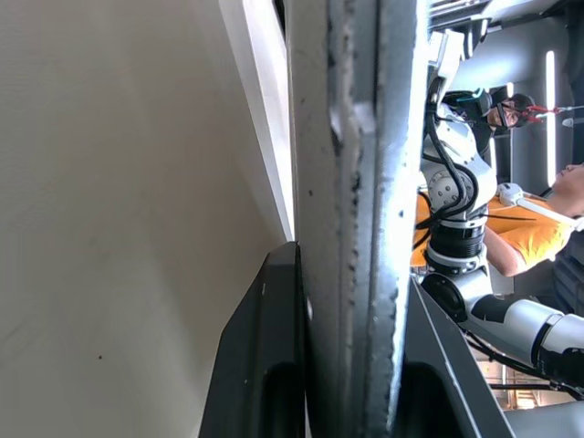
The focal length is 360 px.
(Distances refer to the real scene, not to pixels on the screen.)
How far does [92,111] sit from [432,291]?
42.6cm

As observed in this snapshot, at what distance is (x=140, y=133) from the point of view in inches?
4.41

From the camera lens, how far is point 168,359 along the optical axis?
0.101m

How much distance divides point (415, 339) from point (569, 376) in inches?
14.83

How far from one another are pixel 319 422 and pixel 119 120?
9.5 centimetres

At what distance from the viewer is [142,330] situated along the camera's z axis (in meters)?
0.096

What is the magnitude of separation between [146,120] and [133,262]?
0.154 feet

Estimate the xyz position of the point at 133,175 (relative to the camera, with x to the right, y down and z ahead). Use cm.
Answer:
(-4.7, -1.2, 10.5)

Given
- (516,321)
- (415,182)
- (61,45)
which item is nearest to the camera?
(415,182)

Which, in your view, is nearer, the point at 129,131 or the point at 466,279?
the point at 129,131

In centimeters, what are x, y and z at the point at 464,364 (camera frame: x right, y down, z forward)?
(3.0, 2.6, 6.2)

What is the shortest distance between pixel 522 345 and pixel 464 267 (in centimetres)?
10.0

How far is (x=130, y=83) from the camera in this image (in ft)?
0.369

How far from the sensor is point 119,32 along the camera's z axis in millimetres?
112

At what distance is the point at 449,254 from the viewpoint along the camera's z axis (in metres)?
0.433

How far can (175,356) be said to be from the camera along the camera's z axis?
104 millimetres

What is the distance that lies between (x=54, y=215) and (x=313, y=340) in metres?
0.066

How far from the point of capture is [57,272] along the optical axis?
0.264 feet

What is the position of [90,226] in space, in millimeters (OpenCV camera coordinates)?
(-51, 2, 90)

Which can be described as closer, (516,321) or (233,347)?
(233,347)

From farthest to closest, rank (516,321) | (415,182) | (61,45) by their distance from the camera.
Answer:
1. (516,321)
2. (61,45)
3. (415,182)

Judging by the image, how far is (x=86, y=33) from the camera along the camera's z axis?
100 mm
